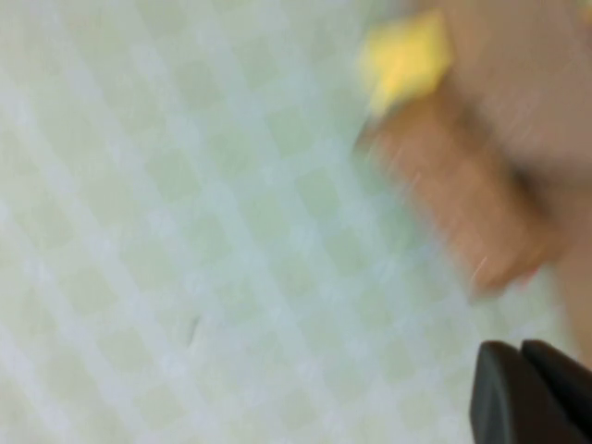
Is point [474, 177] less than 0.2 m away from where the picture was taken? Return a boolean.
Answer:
false
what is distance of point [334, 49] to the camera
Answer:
The camera is 0.36 m from point [334, 49].
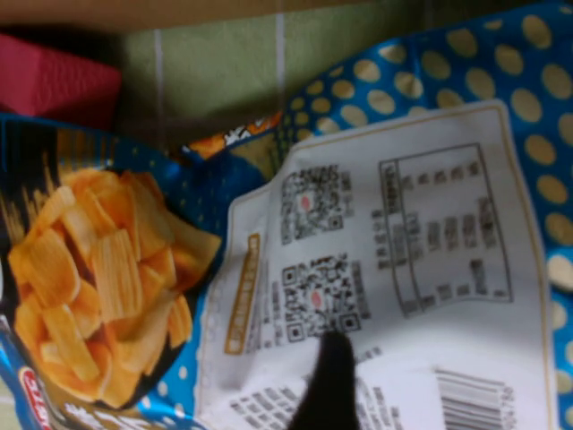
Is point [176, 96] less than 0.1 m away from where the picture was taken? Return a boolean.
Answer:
false
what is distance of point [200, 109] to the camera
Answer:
The camera is 0.23 m from point [200, 109].
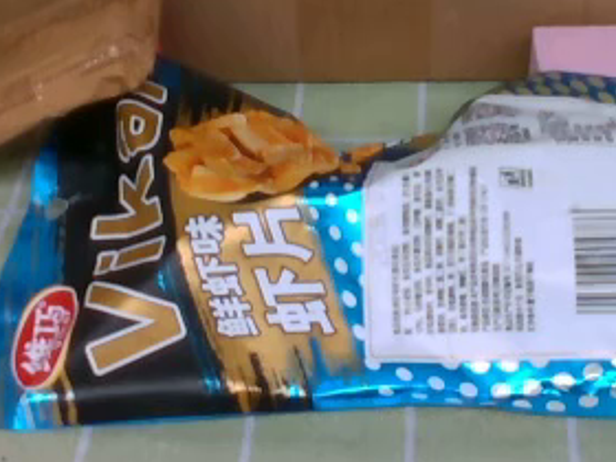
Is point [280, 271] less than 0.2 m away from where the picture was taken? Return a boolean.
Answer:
false
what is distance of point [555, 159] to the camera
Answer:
The camera is 0.40 m from point [555, 159].
